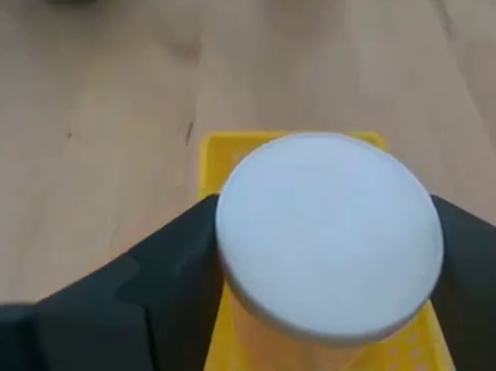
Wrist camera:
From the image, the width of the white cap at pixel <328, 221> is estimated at 41 mm.
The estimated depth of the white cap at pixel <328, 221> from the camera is 81 mm.
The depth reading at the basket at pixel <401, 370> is 198 mm.
